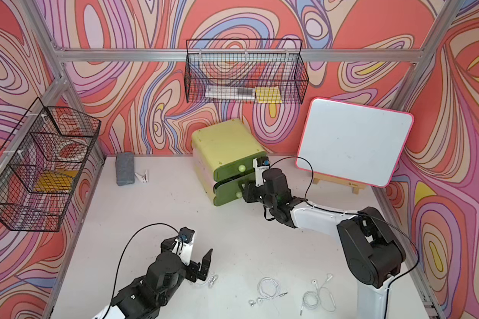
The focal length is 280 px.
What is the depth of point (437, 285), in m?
0.884
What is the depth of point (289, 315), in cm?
82.5
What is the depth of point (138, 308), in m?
0.575
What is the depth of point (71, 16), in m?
0.830
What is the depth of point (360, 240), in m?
0.532
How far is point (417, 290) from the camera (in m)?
0.876
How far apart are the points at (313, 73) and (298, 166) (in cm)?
34.5
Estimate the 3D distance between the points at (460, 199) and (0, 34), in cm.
129.2
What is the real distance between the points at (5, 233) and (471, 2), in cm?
137.9
